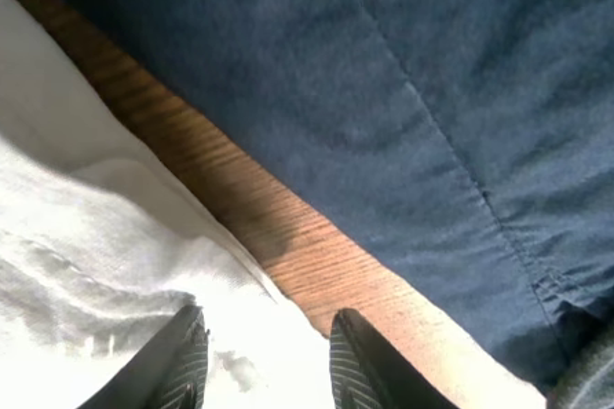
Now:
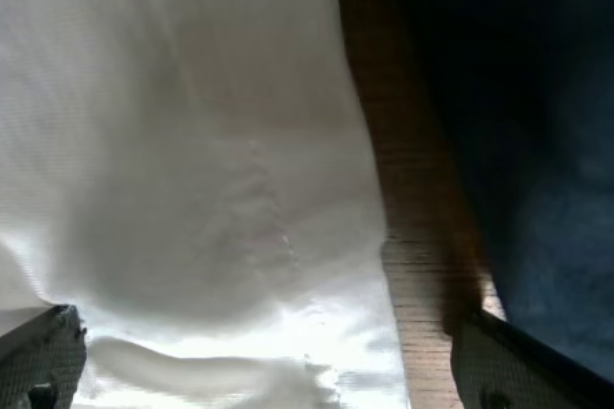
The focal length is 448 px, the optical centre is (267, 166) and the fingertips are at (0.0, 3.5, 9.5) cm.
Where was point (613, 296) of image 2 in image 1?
[428, 212]
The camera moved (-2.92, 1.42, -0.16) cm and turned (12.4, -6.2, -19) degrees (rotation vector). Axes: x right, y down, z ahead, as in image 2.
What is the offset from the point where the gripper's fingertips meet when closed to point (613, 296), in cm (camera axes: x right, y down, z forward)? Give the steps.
In image 1: (428, 212)
Lens distortion: small
Corrected for the turn = (428, 212) rotated by (-12.4, 6.2, 19) degrees = (453, 382)
Parallax in x = 453 - 613 = -160 px
Pixels from centre = 453 - 267 = 186 px
Depth = (focal length * move right - pixels from centre * move ahead) / parallax = (448 * (-2.92) - 186 * (-0.16)) / (-160) = (-1308.16 - (-29.76)) / (-160) = -1278.4 / (-160) = 8.0 cm
Right of the camera = (x - centre x) * depth / focal length = (613 - 267) * 8.0 / 448 = 6.2 cm
Down from the camera = (y - centre y) * depth / focal length = (296 - 166) * 8.0 / 448 = 2.3 cm
Offset = (right, down, depth) - fingertips = (6.2, 2.3, 8.0) - (0.0, 3.5, 9.5) = (6.2, -1.2, -1.5) cm
If I closed now, would that point be between the fingertips? no
